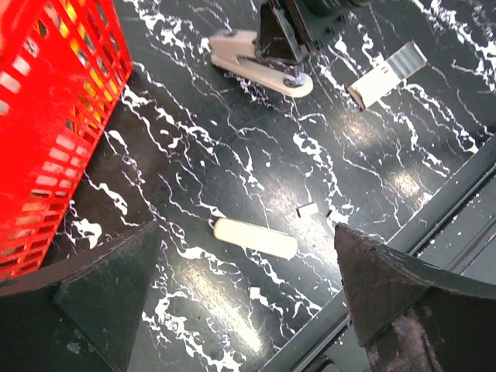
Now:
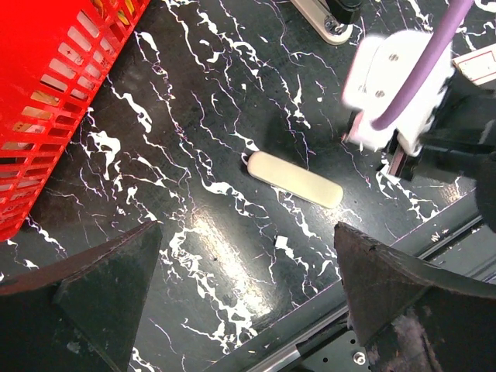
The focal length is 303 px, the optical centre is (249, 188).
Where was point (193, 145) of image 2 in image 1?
[165, 219]
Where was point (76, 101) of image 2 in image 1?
[59, 200]
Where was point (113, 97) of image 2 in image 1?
[91, 188]
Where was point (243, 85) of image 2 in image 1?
[202, 162]
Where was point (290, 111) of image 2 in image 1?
[244, 177]
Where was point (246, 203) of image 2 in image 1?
[218, 263]
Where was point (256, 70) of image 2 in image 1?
[211, 148]
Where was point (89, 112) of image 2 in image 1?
[71, 205]
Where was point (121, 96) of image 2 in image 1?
[97, 186]
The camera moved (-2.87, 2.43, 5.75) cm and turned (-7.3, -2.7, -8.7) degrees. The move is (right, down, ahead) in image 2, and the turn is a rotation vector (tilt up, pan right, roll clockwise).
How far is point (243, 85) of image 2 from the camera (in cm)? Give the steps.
In image 1: (202, 162)
Lens distortion: small
Without the rotation = (202, 162) rotated by (7.3, 2.7, 8.7) degrees = (223, 117)
Shift in y = 117 - 85 = 32 px
Pixels from centre = 117 - 188 = -71 px
Depth = (focal length * move down - pixels from centre * move ahead) / shift = (303 * 2.43 - (-71) * 5.75) / 32 = (736.29 - (-408.25)) / 32 = 1144.54 / 32 = 35.8 cm
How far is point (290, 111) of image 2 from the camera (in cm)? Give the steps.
In image 1: (244, 177)
Lens distortion: small
Without the rotation = (244, 177) rotated by (7.3, 2.7, 8.7) degrees = (263, 139)
Shift in y = 139 - 111 = 28 px
Pixels from centre = 139 - 188 = -49 px
Depth = (focal length * move down - pixels from centre * move ahead) / shift = (303 * 2.43 - (-49) * 5.75) / 28 = (736.29 - (-281.75)) / 28 = 1018.04 / 28 = 36.4 cm
